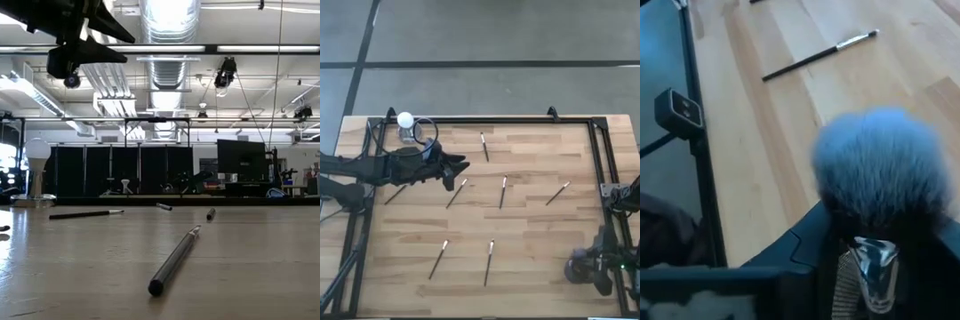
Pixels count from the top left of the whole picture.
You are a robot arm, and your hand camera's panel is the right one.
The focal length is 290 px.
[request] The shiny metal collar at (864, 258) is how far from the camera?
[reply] about 0.077 m
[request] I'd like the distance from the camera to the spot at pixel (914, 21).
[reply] about 0.314 m
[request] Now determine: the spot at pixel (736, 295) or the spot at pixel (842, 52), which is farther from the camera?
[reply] the spot at pixel (842, 52)
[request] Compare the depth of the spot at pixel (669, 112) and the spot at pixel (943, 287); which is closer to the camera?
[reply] the spot at pixel (943, 287)
